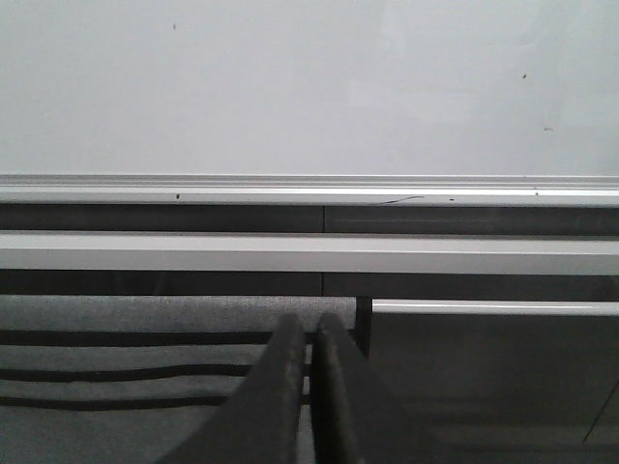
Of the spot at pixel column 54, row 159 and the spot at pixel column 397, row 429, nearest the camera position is the spot at pixel column 397, row 429.
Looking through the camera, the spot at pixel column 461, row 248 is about 32.0 cm away.
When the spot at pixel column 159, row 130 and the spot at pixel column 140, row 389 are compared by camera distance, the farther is the spot at pixel column 140, row 389.
